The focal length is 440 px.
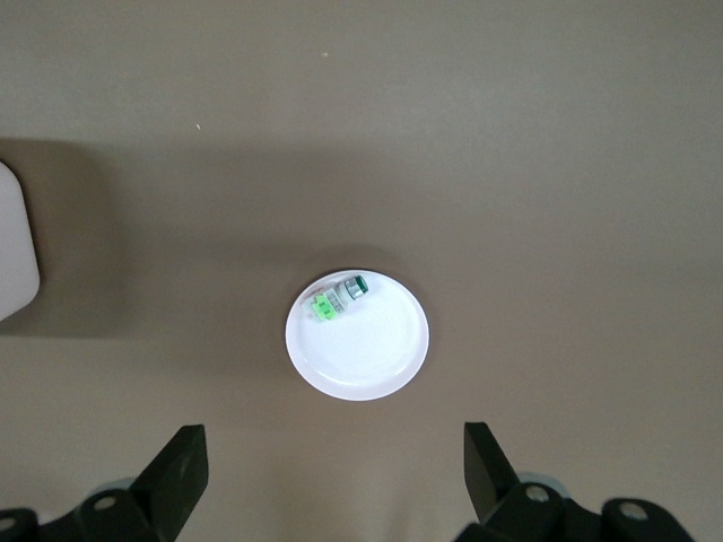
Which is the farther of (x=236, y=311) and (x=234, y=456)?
(x=234, y=456)

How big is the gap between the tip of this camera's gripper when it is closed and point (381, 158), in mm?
401

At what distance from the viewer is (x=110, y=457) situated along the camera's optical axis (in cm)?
65.4

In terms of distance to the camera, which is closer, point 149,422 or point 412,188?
point 412,188

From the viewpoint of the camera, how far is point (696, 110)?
19.24 inches

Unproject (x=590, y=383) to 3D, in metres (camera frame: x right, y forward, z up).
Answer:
(0.311, 0.597, -0.152)

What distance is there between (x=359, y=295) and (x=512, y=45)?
12.99 inches

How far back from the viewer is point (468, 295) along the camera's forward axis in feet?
1.845

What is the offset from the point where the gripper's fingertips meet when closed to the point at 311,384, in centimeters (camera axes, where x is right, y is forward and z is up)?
(-6.2, 44.3, -9.5)

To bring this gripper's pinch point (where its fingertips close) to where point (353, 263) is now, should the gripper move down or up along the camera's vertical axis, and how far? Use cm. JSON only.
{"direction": "up", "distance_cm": 7.1}

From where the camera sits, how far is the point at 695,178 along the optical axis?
0.511 m

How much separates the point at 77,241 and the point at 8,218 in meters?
0.073

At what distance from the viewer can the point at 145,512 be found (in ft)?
0.364

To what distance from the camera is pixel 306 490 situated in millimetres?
664

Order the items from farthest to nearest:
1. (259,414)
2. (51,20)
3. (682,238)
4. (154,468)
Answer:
(259,414), (682,238), (51,20), (154,468)

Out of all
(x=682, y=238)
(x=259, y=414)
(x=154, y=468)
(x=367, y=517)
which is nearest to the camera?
(x=154, y=468)

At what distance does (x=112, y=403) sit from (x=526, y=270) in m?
0.604

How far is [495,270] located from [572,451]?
0.307 metres

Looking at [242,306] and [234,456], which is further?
[234,456]

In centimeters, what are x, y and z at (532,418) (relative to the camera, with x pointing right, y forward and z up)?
(23.9, 61.6, -20.6)

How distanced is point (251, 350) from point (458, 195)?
33.9 cm

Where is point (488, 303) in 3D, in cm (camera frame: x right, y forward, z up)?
(16.1, 56.5, -3.9)

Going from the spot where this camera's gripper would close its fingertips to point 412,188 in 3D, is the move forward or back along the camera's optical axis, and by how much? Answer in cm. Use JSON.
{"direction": "forward", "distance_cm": 35.9}

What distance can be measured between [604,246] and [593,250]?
14 millimetres

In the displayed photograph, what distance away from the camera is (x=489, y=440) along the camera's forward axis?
13.3cm

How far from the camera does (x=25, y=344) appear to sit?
599 mm

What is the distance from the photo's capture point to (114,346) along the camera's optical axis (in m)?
0.597
